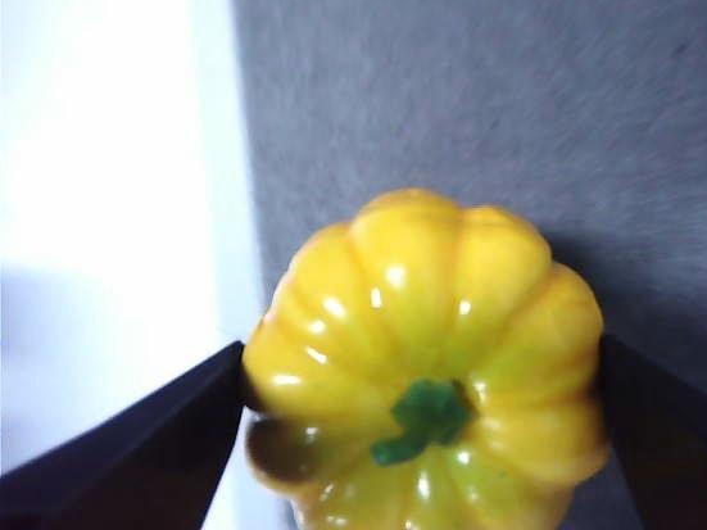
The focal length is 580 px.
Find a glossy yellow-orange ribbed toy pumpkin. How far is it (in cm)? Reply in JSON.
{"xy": [430, 407], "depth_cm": 10.6}
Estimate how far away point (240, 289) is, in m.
0.197
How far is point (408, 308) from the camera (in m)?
0.107
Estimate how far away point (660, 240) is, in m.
0.182
